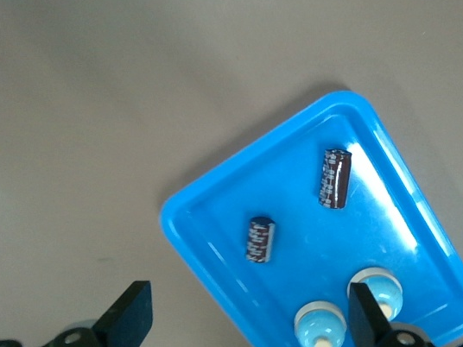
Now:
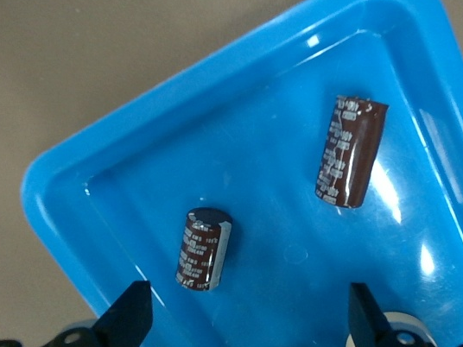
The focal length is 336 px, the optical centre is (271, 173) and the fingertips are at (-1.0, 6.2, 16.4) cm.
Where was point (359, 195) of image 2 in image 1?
[343, 201]
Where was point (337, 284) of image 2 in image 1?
[337, 254]
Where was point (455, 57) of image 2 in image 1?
[381, 130]
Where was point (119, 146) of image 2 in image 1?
[212, 188]
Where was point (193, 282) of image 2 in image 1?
[256, 258]
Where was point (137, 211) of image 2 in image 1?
[218, 222]
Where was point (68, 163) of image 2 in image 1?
[185, 200]
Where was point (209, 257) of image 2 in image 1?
[266, 243]
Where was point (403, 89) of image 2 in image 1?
[360, 142]
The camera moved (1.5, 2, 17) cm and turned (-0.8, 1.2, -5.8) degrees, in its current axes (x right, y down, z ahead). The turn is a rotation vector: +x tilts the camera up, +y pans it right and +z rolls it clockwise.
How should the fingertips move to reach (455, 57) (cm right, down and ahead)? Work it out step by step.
Match in image 1: (381, 130)
Lens distortion: small
With the camera's turn undone = (381, 130) rotated by (0.8, -1.2, 5.8) degrees = (377, 136)
Parallax in y = 136 - 57 = 79 px
Pixels from centre = 136 - 173 = -37 px
Depth = (focal length * move down - pixels from centre * move ahead) / parallax = (336 * 2 - (-37) * 17) / 79 = (672 - (-629)) / 79 = 1301 / 79 = 16.5 cm
Right of the camera ~ 9.2 cm
Down from the camera ~ -5.8 cm
From the fingertips = (right, down, depth) - fingertips = (9.2, -5.8, 16.5) - (-1.0, 6.2, 16.4) = (10.2, -12.0, 0.1) cm
Between the fingers? no
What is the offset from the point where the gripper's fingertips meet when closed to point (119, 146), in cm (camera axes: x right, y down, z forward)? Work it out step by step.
Match in image 1: (212, 188)
Lens distortion: small
With the camera's turn undone = (212, 188) rotated by (0.8, -1.2, 5.8) degrees = (204, 177)
Parallax in x = 204 - 119 = 85 px
Pixels from centre = 204 - 271 = -67 px
Depth = (focal length * move right - pixels from centre * move ahead) / parallax = (336 * 1.5 - (-67) * 17) / 85 = (504 - (-1139)) / 85 = 1643 / 85 = 19.3 cm
Right of the camera = (x - centre x) * depth / focal length = (119 - 271) * 19.3 / 336 = -8.7 cm
Down from the camera = (y - centre y) * depth / focal length = (146 - 173) * 19.3 / 336 = -1.6 cm
From the fingertips = (right, down, depth) - fingertips = (-8.7, -1.6, 19.3) - (-1.0, 6.2, 16.4) = (-7.7, -7.8, 2.9) cm
Between the fingers? no
